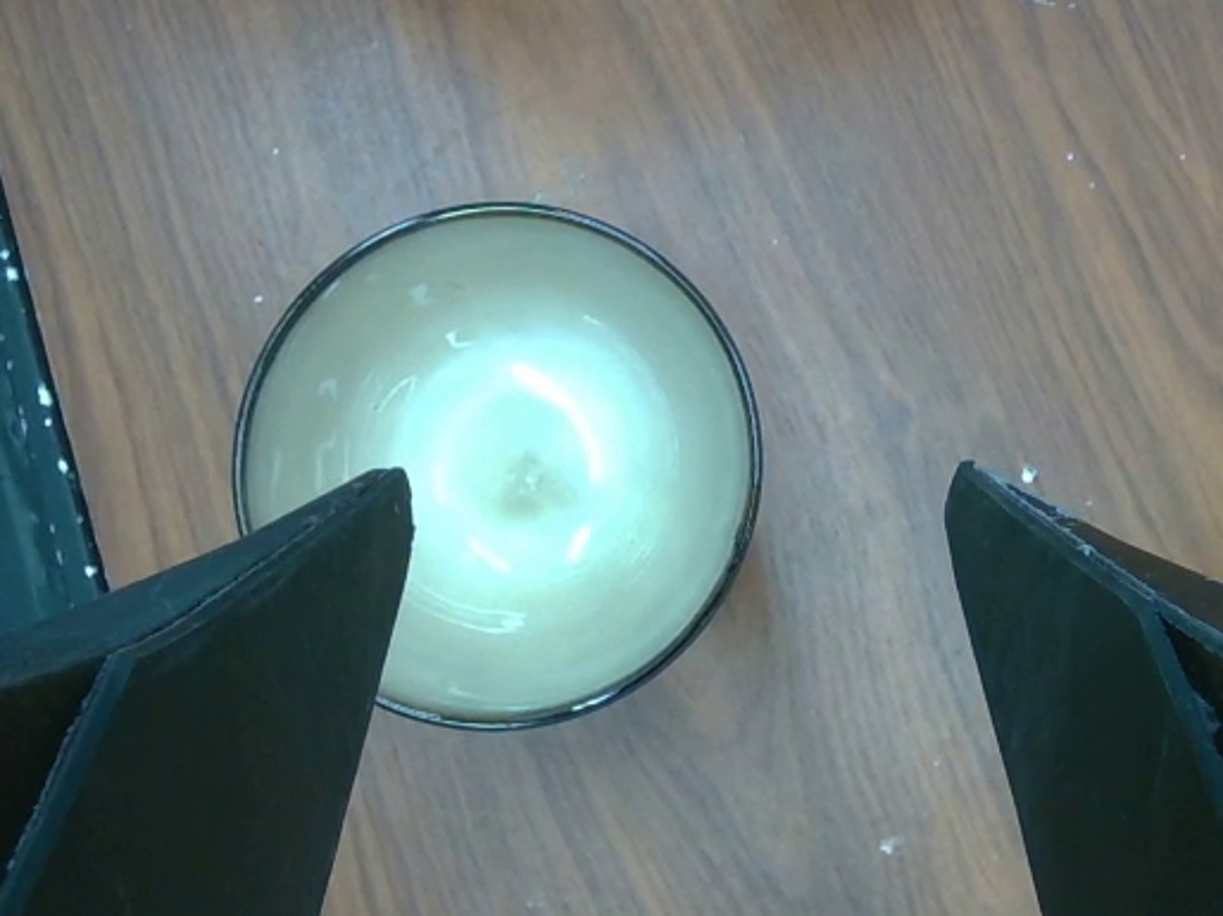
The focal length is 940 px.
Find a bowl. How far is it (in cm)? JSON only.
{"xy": [505, 350], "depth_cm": 27.9}
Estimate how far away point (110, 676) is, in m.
0.072
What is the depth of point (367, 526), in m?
0.129
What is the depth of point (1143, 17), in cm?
31.1
